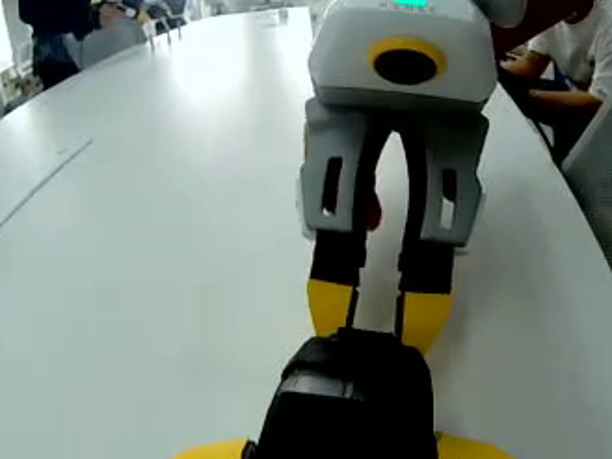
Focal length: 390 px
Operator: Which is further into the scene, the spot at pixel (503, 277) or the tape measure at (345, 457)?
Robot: The spot at pixel (503, 277).
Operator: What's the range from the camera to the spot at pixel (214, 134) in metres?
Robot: 0.454 m.
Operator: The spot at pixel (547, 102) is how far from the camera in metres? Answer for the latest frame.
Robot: 0.954 m.
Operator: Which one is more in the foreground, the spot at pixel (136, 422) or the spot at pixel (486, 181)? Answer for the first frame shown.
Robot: The spot at pixel (136, 422).
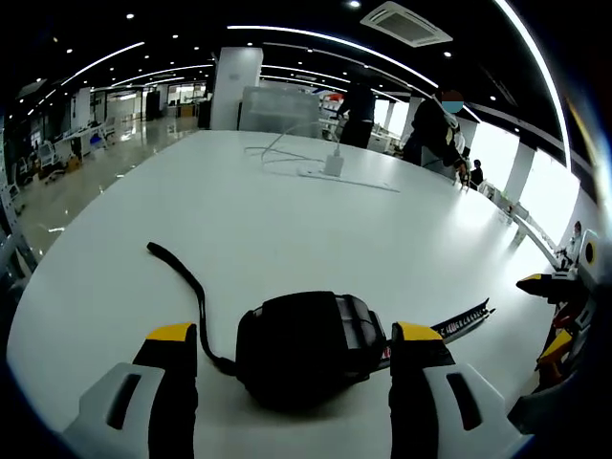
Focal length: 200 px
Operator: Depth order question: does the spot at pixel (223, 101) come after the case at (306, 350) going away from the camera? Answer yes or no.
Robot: Yes.
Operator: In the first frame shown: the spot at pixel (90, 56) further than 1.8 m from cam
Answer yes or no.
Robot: No.
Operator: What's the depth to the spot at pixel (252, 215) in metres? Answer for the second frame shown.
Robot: 0.302 m.
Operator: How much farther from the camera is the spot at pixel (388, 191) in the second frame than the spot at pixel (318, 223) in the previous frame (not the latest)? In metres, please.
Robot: 0.342 m.
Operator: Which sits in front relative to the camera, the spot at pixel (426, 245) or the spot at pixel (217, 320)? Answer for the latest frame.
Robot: The spot at pixel (217, 320).
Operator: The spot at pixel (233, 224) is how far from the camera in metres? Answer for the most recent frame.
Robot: 0.277 m.
